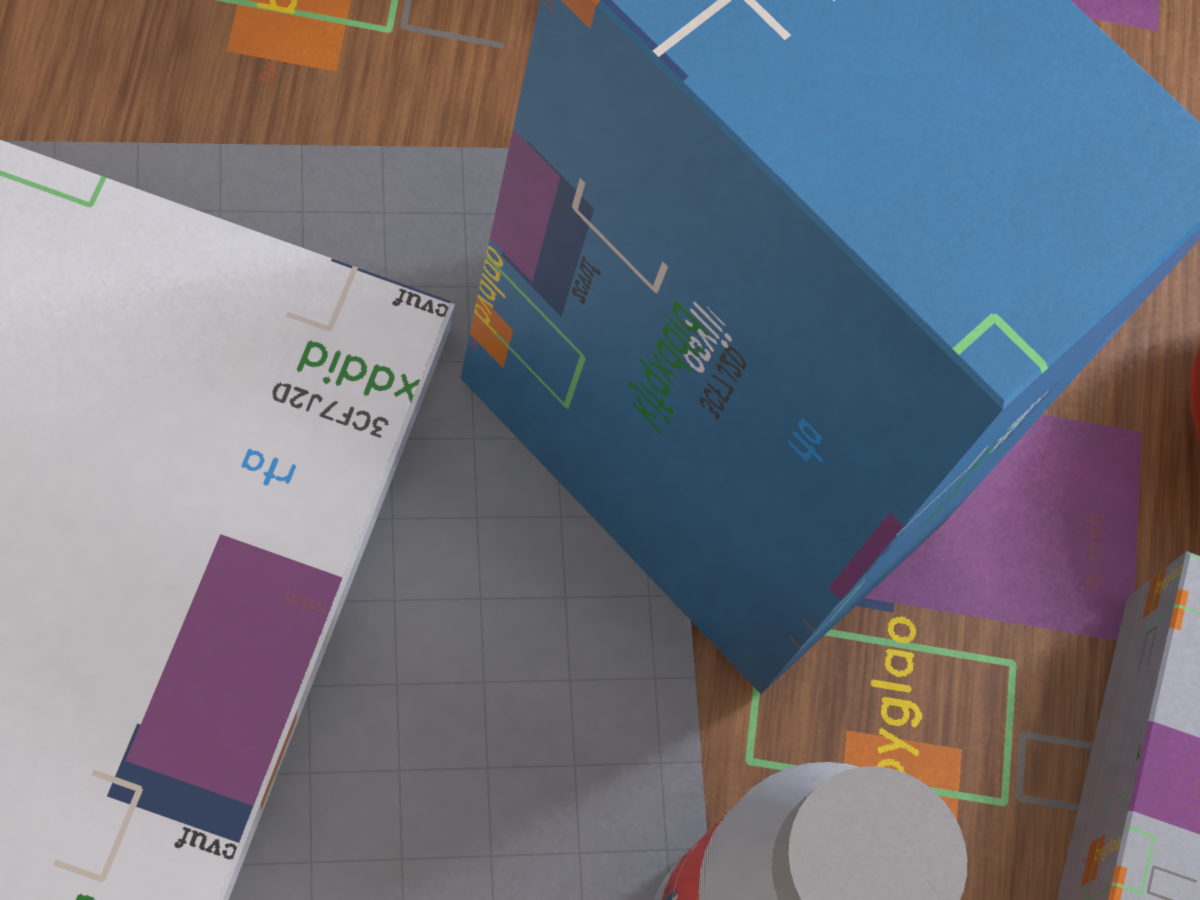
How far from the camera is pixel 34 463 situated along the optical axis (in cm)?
44.8

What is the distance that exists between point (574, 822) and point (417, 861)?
0.110 feet

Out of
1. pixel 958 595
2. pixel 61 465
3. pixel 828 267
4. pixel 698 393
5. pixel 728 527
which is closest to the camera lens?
pixel 828 267

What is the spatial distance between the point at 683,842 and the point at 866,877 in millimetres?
103

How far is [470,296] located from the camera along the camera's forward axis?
49.1 cm

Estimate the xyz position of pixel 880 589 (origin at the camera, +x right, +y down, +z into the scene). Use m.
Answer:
(0.062, 0.031, 0.483)

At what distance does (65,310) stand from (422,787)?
0.12m

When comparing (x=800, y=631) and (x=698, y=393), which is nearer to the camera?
(x=698, y=393)

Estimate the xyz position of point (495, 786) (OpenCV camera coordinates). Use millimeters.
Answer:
(-22, 70, 453)

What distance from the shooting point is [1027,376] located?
12.36 inches

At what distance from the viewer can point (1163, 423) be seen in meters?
0.51

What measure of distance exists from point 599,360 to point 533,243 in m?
0.03

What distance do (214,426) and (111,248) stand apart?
1.83 inches

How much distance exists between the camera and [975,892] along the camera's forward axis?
1.514 ft

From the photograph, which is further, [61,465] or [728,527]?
[61,465]

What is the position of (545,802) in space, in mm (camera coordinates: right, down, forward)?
(-11, 73, 453)

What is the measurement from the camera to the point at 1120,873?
0.43 m

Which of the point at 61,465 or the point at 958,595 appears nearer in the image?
the point at 61,465

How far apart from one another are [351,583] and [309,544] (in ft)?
0.06

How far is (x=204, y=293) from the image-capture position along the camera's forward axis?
1.530 ft

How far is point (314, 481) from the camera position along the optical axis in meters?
0.46

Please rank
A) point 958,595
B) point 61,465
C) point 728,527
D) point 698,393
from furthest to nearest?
point 958,595 → point 61,465 → point 728,527 → point 698,393

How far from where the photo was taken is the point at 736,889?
37.5cm
